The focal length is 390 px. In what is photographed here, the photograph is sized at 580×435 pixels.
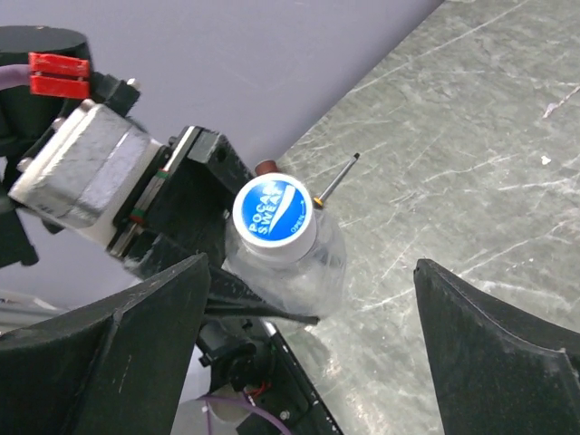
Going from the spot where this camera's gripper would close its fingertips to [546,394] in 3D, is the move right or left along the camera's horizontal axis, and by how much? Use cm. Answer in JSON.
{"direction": "right", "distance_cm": 3.1}

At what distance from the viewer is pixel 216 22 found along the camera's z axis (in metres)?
0.523

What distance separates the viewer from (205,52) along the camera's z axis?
0.541 metres

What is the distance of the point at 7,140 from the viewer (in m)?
0.219

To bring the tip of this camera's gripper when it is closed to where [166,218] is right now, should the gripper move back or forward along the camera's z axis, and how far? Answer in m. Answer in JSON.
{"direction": "forward", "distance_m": 0.058}

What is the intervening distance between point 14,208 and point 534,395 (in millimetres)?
244

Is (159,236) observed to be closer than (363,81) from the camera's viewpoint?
Yes

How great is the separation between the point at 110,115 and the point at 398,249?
1.479 ft

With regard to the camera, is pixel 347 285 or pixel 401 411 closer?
pixel 401 411

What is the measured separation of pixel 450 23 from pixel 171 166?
61.2 centimetres

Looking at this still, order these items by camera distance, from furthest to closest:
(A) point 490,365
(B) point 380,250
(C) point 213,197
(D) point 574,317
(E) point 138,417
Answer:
1. (B) point 380,250
2. (D) point 574,317
3. (C) point 213,197
4. (E) point 138,417
5. (A) point 490,365

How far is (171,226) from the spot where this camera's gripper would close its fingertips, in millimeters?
94

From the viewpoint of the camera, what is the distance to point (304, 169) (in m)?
0.669

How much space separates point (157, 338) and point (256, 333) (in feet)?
1.623

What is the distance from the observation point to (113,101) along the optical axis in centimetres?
16.0

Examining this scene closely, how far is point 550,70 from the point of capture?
52.0 cm

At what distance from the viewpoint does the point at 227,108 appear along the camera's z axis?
0.612 meters

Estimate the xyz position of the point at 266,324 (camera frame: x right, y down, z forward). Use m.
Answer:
(-0.033, 0.160, 0.591)

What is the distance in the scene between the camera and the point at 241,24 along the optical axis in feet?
1.771

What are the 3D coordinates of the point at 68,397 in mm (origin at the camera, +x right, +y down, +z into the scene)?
(-40, 33, 75)

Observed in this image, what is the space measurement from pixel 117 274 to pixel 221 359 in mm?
356

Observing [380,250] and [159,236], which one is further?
[380,250]

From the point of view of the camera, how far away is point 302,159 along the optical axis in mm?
680

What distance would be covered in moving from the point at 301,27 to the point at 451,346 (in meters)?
0.578

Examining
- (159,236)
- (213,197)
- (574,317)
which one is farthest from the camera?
(574,317)

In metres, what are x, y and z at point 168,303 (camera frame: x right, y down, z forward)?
(-0.035, 0.025, 0.118)

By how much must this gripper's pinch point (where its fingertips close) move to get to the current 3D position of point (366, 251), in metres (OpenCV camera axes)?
(0.104, 0.031, 0.415)
